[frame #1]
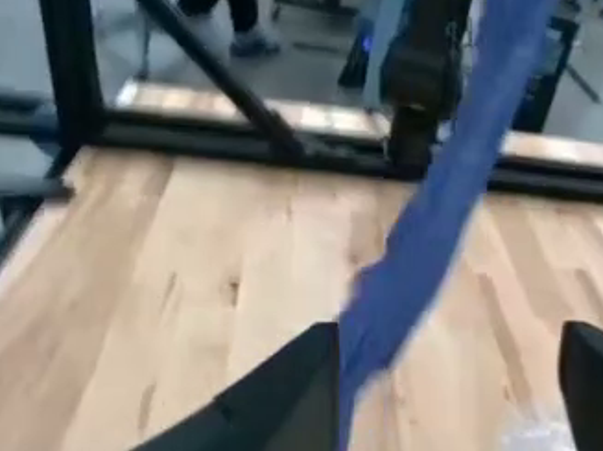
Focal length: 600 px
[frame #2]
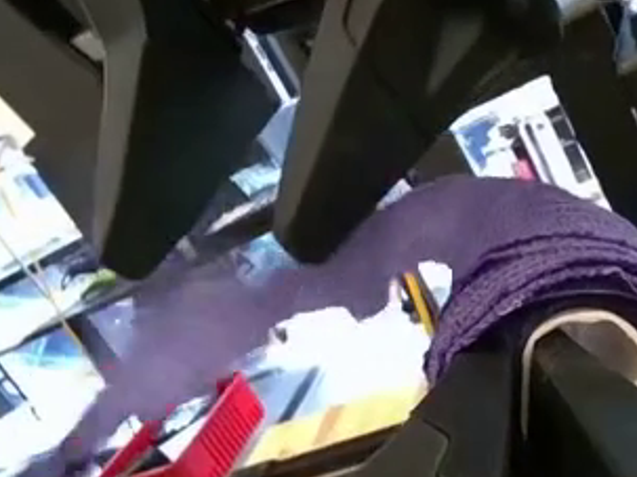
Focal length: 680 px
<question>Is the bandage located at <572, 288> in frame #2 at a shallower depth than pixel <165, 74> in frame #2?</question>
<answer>Yes</answer>
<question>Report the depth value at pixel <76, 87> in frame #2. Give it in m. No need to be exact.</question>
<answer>3.53 meters</answer>
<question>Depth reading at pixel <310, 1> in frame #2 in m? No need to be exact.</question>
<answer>0.18 meters</answer>
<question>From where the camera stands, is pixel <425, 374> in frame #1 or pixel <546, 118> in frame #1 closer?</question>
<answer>Pixel <425, 374> in frame #1</answer>
